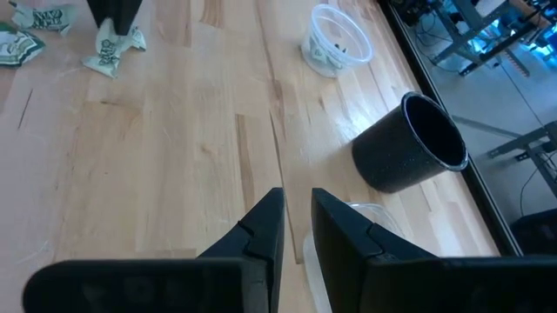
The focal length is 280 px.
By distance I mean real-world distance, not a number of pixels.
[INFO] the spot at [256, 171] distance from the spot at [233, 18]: 0.22 m
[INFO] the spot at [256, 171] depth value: 0.28 m
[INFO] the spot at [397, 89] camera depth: 0.51 m
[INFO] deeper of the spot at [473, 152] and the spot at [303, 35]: the spot at [473, 152]
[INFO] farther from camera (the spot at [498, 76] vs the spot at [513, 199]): the spot at [498, 76]
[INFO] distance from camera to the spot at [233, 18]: 0.37 m
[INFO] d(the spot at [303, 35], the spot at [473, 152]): 2.55 m
